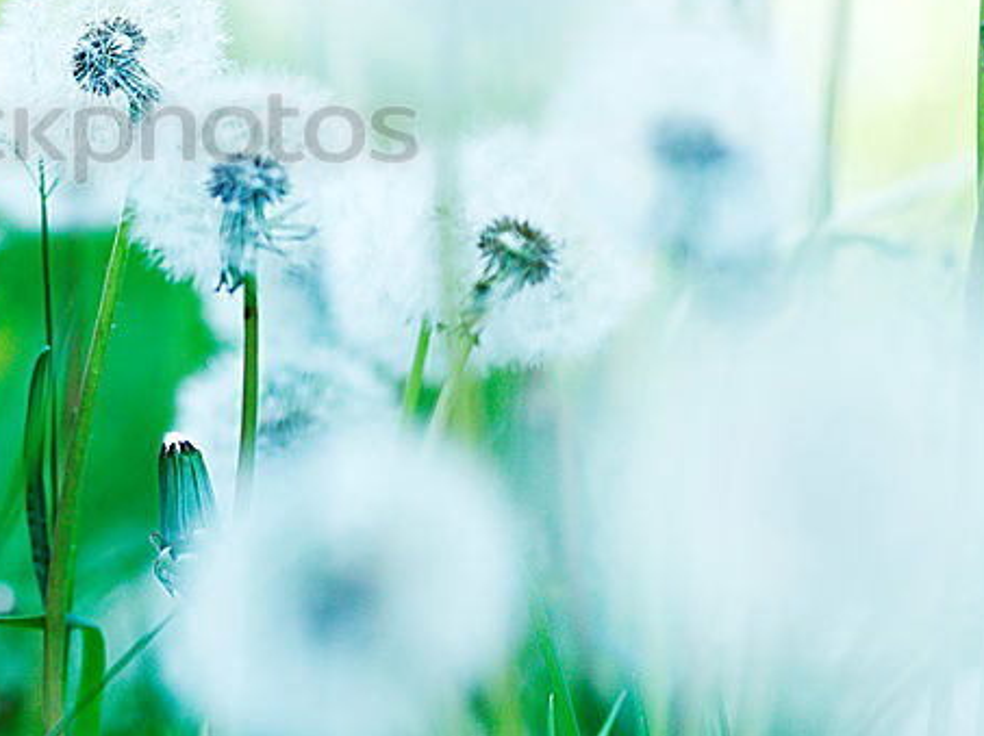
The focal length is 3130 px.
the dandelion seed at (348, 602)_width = 4.3 cm
